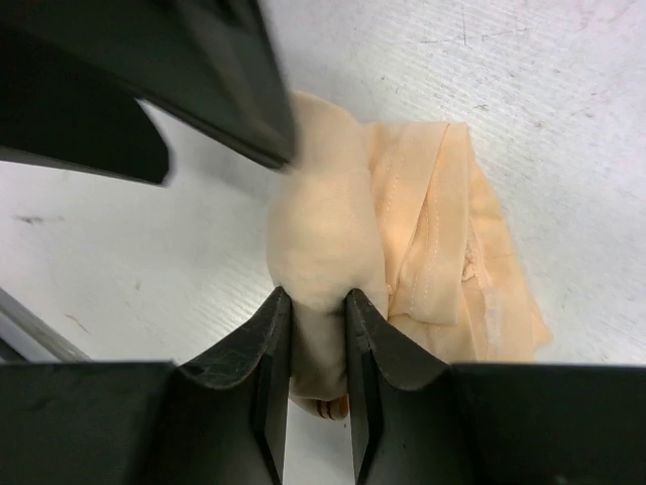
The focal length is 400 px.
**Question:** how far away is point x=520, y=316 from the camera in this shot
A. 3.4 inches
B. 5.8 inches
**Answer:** B

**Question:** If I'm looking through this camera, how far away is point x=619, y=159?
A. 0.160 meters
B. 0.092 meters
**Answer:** A

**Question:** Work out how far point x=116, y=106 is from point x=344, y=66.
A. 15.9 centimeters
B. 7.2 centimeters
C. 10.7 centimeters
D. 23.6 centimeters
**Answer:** C

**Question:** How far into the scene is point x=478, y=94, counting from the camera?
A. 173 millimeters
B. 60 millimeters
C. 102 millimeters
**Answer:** A

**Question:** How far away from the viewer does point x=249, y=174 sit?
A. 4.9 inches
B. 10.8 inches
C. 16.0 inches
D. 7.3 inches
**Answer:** D

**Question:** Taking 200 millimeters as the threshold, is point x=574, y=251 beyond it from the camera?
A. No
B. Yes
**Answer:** A

